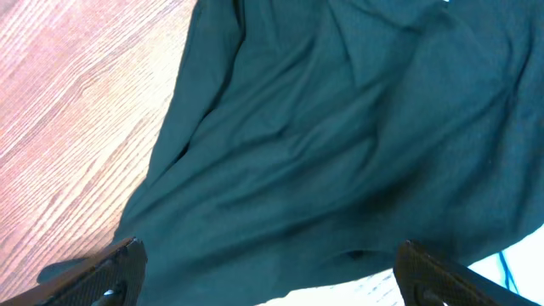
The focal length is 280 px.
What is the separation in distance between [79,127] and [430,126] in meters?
0.41

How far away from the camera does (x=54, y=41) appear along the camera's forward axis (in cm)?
36.7

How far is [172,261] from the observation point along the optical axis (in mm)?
308

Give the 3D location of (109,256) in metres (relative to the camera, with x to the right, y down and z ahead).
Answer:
(-0.044, 0.029, 0.075)

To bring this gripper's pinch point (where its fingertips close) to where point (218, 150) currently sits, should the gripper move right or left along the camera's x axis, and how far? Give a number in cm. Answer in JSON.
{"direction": "left", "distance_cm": 5.7}

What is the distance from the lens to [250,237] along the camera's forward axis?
0.29 metres

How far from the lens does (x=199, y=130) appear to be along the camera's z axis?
0.32m

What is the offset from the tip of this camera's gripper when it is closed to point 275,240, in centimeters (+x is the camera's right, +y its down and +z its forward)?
(0.7, 5.7, 19.0)

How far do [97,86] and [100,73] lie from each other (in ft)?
0.06

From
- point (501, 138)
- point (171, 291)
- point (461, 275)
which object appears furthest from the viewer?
point (171, 291)

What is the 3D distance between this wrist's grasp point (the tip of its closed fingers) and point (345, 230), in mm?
191

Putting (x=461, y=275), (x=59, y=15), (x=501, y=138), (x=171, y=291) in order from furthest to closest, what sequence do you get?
(x=59, y=15)
(x=171, y=291)
(x=501, y=138)
(x=461, y=275)

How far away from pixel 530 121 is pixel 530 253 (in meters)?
0.12

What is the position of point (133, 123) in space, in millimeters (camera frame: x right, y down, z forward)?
(-170, -35, 341)

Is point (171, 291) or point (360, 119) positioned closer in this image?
point (360, 119)

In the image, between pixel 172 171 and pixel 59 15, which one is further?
pixel 59 15

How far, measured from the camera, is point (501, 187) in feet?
0.77

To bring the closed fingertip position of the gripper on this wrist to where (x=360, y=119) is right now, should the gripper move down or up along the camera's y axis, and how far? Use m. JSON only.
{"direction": "up", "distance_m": 0.068}

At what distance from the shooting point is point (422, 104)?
0.26 meters

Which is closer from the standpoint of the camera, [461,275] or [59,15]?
[461,275]

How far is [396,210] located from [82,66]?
1.350 ft

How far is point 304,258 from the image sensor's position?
27.0 cm

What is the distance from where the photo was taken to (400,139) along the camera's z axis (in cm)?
26.2

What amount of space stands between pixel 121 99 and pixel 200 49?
0.402 feet

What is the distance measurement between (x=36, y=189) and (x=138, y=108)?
0.19m

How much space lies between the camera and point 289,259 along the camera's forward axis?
27.4cm

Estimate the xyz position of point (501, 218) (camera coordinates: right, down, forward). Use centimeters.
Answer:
(19.9, 5.7, 23.4)
